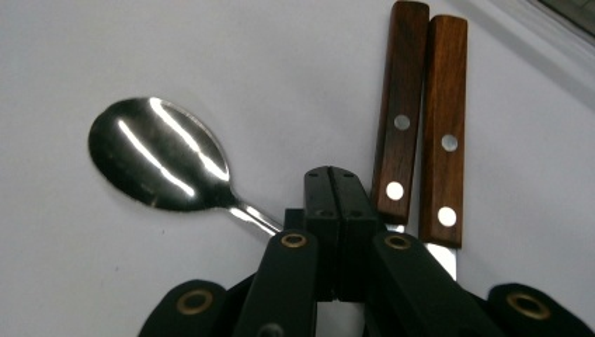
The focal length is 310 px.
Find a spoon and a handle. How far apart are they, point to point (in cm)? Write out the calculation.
Spoon: pixel (156, 150), depth ~ 10.8 cm
Handle: pixel (410, 16), depth ~ 13.0 cm
Difference across the image ~ 11.5 cm
Depth difference = 13.0 - 10.8 = 2.2 cm
Straight-line distance = sqrt(difference across the image**2 + depth difference**2) = sqrt(11.5**2 + 2.2**2) = 11.7 cm
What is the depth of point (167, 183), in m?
0.108
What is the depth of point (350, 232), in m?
0.072
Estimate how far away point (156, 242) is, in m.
0.101
